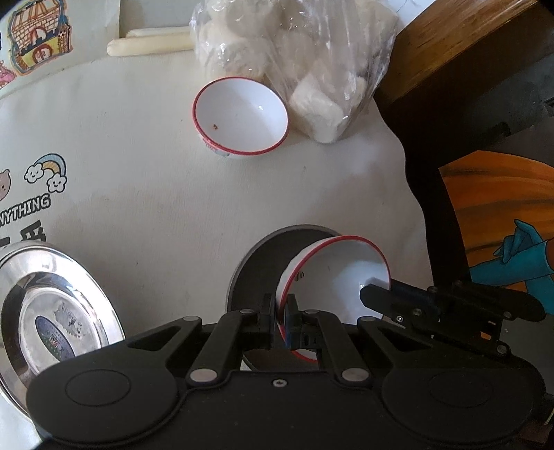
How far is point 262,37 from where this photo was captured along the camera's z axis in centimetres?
17.9

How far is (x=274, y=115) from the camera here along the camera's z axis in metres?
0.229

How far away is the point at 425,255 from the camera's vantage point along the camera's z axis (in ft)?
1.027

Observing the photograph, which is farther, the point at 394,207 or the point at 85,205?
the point at 394,207

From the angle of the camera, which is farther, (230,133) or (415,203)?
(415,203)

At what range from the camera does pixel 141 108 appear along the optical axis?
0.209 meters

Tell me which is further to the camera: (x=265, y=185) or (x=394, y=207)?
(x=394, y=207)

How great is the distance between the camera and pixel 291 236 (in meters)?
0.190

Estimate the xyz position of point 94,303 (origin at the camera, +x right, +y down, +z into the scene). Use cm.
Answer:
(-13.6, 4.7, 15.0)

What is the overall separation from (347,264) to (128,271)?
17.5cm

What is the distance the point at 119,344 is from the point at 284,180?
0.216 meters

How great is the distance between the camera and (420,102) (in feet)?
1.045

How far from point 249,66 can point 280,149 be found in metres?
0.093

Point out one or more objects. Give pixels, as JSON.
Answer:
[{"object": "shiny steel plate", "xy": [52, 305]}, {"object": "dark grey plate", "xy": [256, 267]}]

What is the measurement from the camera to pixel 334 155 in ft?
0.921

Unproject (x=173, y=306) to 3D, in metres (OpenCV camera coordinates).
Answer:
(-0.088, 0.056, 0.198)

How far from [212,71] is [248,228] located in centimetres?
16.0

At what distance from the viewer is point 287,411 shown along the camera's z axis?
4.8 cm
